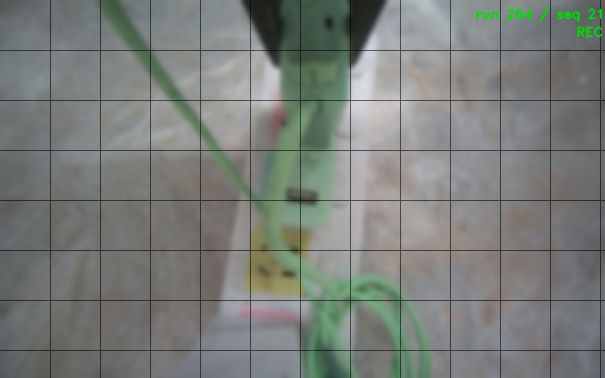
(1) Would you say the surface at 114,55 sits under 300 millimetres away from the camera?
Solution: yes
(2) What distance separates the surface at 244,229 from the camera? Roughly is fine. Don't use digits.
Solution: one hundred twenty-six millimetres
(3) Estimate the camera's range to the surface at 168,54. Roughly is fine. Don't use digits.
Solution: one hundred sixty-nine millimetres
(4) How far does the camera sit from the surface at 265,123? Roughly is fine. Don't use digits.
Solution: one hundred thirty-seven millimetres
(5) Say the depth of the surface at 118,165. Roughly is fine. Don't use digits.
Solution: one hundred fifty-two millimetres
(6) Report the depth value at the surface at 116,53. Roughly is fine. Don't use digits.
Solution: one hundred sixty-four millimetres
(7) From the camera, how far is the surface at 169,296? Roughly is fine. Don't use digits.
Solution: one hundred forty-three millimetres
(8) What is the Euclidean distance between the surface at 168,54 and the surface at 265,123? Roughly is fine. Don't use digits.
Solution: one hundred nine millimetres
